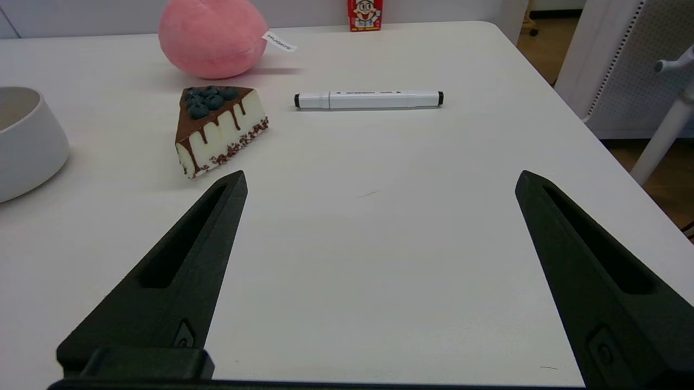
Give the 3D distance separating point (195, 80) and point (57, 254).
approx. 0.31m
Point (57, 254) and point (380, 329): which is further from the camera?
point (57, 254)
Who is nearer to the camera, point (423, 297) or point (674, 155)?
point (423, 297)
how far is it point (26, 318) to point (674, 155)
approx. 2.00m
